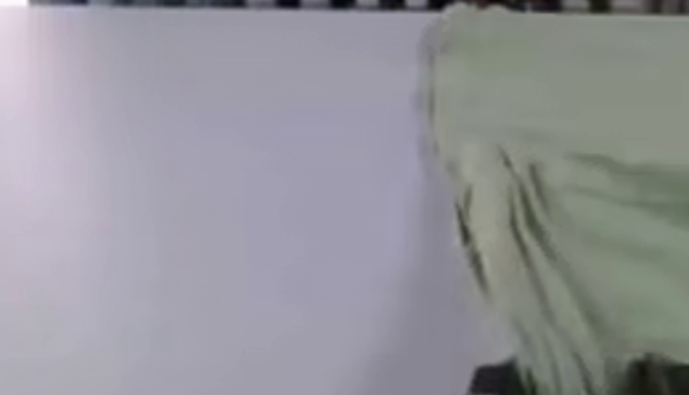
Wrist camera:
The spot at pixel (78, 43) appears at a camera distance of 0.448 meters.
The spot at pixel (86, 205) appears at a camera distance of 0.319 meters.
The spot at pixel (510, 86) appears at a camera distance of 0.382 meters.
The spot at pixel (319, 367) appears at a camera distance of 0.239 meters.
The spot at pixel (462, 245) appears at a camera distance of 0.280 meters.
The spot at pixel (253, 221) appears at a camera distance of 0.303 meters.
